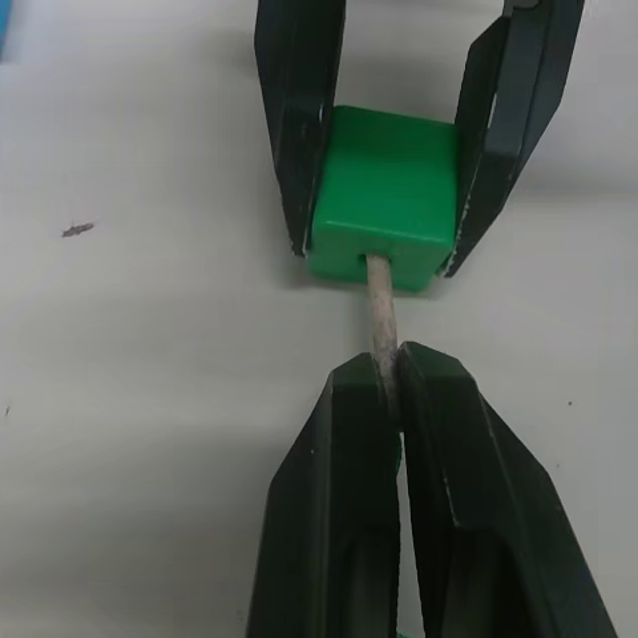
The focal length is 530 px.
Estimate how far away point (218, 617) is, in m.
0.10
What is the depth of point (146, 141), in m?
0.14
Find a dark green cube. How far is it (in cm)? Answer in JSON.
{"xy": [386, 200], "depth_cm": 10.5}
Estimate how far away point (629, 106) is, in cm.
15.7
